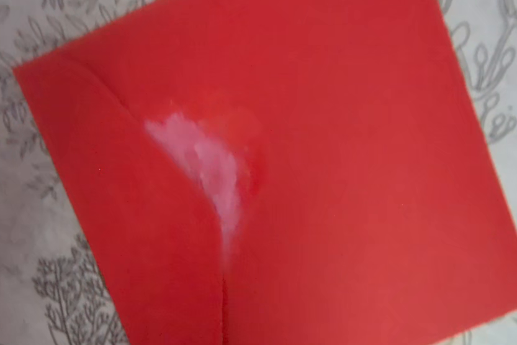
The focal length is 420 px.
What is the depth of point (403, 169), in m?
0.109
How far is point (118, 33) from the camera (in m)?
0.108
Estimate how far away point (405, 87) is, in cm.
10.7
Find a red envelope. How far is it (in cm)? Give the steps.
Pixel: (259, 127)
Edges: (92, 249), (467, 92)
Size in the image = sqrt((467 - 92)**2 + (249 - 92)**2) = 407 px
True size ~ 10.6 cm
Depth = focal length * true size / size in the image = 420 * 10.6 / 407 = 10.9 cm
